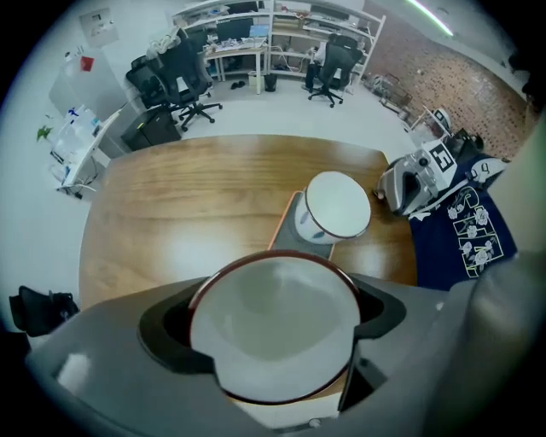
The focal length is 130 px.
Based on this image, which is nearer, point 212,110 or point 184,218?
point 184,218

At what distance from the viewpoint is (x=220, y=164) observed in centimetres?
27.7

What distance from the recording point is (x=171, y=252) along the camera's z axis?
211 mm

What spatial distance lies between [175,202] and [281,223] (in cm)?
23.7

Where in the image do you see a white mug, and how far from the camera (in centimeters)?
(333,205), 14.8 centimeters

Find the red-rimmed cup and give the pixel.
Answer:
[274, 329]

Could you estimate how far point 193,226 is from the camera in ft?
0.755

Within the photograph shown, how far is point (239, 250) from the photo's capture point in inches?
8.61

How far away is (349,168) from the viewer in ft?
0.961

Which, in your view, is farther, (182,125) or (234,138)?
(182,125)

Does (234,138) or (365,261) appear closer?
(365,261)

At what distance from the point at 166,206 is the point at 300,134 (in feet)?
5.123

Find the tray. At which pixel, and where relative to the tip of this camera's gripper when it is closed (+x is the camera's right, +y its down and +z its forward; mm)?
[282, 224], offset (5, -38, 120)

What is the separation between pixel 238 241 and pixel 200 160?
227mm

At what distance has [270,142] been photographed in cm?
30.2

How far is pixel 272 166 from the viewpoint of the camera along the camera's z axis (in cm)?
27.8

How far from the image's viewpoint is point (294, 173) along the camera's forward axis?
27.4 cm

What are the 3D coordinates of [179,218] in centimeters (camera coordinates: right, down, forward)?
(-20.0, 0.5, 23.4)

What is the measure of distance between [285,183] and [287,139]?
0.456 feet

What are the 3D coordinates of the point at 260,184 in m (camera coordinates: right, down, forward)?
(-0.031, -0.065, 0.262)
